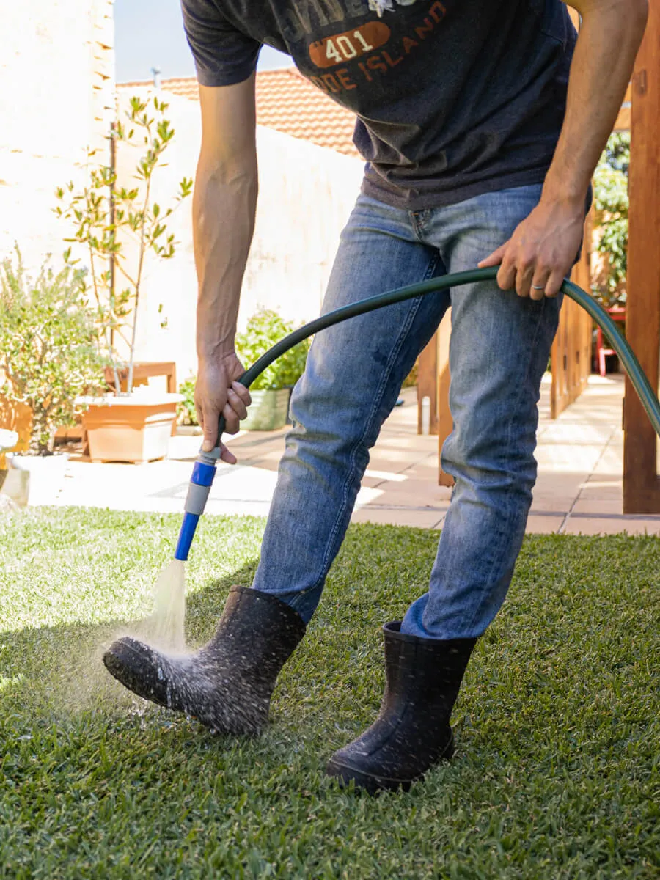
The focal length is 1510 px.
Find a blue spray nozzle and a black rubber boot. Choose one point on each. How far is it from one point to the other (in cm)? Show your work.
Blue spray nozzle: at (195, 502), depth ≈ 250.3 cm
Black rubber boot: at (217, 664), depth ≈ 238.4 cm
Offset in the image plane ≈ 25.6 cm
Depth offset = 250.3 − 238.4 = 11.9 cm
Total distance = √(offset in the image plane² + depth offset²) = √(25.6² + 11.9²) = 28.2 cm
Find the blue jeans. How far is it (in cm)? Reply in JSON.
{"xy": [372, 390], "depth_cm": 243.5}
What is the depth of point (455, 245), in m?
2.367
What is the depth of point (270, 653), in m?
2.410
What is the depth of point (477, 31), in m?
2.227
